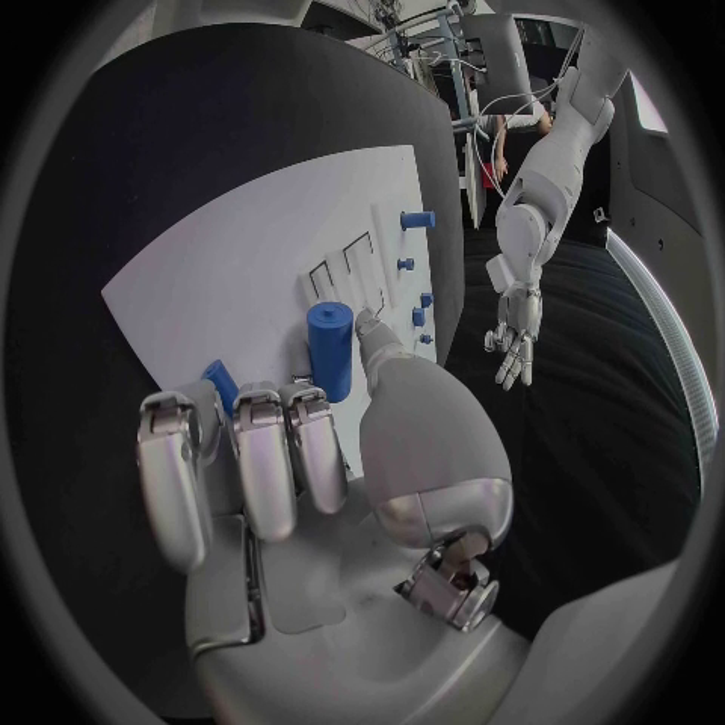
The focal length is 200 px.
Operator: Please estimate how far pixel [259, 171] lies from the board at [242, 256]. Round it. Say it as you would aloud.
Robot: Five centimetres
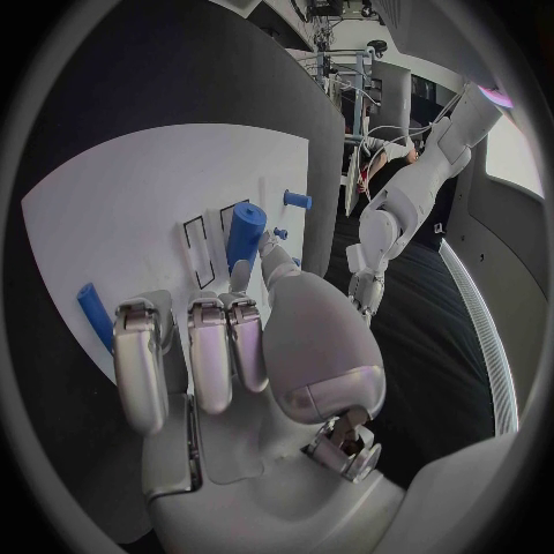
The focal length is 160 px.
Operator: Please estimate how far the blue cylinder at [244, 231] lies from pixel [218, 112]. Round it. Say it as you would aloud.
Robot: Ten centimetres
